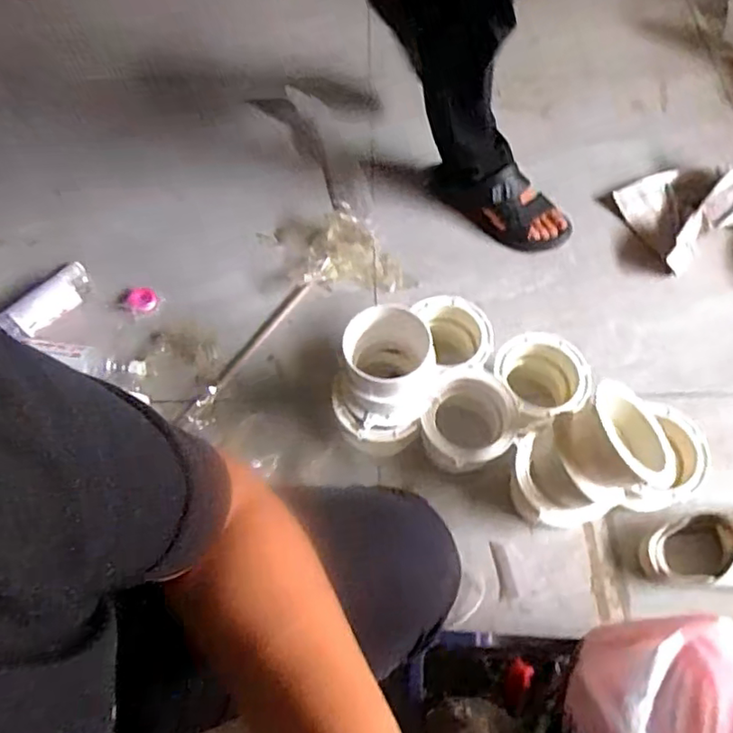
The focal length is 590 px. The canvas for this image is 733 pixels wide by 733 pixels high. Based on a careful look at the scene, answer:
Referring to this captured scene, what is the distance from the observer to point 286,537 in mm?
362

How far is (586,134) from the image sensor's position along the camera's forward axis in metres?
1.275

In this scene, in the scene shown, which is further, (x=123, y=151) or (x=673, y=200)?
(x=123, y=151)

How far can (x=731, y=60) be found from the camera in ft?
4.493

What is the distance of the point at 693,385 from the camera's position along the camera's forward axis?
1.005 m

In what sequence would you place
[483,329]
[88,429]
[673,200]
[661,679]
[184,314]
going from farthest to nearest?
[673,200], [184,314], [483,329], [661,679], [88,429]

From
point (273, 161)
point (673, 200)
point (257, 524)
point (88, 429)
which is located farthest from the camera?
point (273, 161)

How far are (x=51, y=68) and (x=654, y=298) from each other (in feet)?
4.701

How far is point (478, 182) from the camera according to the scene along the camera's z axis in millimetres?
1104

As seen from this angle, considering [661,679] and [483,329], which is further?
[483,329]

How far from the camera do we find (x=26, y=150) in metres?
1.427

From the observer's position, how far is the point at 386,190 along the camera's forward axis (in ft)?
3.836

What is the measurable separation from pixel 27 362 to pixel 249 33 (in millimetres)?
1527

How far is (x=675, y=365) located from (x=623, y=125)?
60.4 centimetres

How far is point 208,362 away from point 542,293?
0.612 metres

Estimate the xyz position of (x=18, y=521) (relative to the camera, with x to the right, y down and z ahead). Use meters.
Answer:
(-0.175, 0.078, 0.298)

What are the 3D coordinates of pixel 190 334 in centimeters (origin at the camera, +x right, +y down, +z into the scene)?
(-31.1, -5.7, 104.7)

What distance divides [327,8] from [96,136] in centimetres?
64.3

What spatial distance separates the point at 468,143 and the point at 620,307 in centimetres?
40.3

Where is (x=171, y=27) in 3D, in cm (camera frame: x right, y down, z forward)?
(-51.4, -89.2, 155.7)

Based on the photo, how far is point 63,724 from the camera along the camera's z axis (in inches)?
11.15

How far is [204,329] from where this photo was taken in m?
1.048

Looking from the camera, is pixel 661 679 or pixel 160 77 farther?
pixel 160 77
